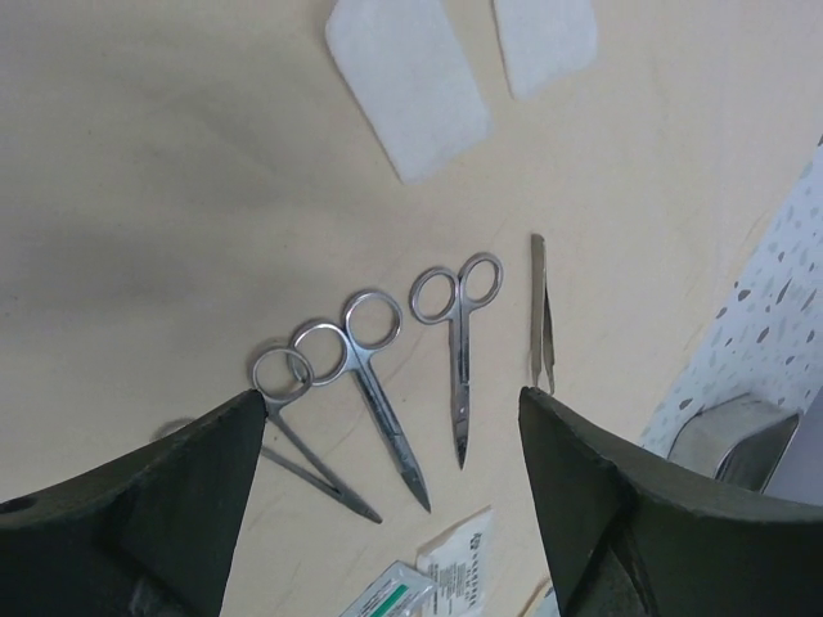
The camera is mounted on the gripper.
The lateral shift required before the jaws line up with the scissors at (461, 305) is 0.03 m to the right.
Distance from the claw tips to the small white gauze at (395, 48) is estimated at 0.12 m.
The forward distance from the fingertips along the gripper's pointing direction to the scissors at (461, 305) is 0.09 m.
